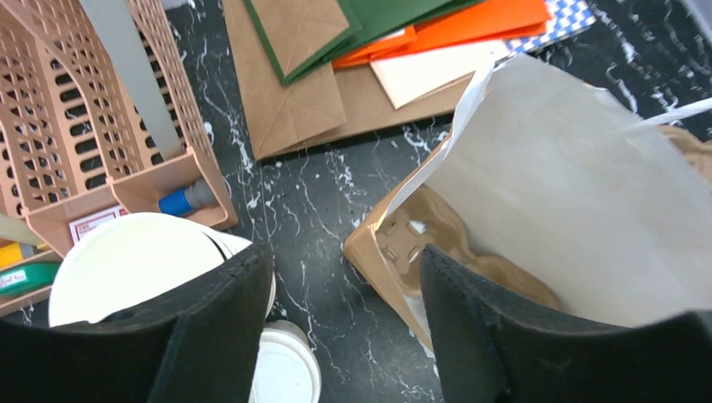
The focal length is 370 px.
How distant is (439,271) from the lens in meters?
0.12

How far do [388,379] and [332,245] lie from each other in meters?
0.16

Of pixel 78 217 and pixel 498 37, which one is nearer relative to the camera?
pixel 78 217

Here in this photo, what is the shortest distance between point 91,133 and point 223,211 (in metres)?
0.19

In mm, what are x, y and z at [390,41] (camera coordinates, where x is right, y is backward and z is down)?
(38, -408, -178)

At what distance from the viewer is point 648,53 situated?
0.49 metres

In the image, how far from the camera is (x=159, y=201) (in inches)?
15.79

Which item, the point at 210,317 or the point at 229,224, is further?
the point at 229,224

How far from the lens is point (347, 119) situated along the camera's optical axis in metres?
0.42

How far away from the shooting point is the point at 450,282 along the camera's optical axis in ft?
0.34

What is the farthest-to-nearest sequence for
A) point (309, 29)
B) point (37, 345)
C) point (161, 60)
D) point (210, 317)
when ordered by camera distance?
point (309, 29)
point (161, 60)
point (210, 317)
point (37, 345)

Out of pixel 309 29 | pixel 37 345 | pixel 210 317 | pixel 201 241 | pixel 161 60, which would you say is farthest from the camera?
pixel 309 29

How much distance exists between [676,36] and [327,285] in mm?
573

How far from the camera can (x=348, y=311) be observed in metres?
0.41

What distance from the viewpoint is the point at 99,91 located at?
0.39m

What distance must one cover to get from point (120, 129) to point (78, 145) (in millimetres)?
75

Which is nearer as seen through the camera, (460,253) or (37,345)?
(37,345)

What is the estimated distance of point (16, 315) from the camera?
395mm

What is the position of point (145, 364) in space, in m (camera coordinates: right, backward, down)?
(-0.034, -0.058, 0.026)

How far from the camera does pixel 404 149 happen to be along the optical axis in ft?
1.49

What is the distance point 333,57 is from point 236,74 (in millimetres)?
129

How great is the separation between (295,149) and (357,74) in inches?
4.55

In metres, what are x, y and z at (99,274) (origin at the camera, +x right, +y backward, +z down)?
(-0.128, -0.178, 0.037)
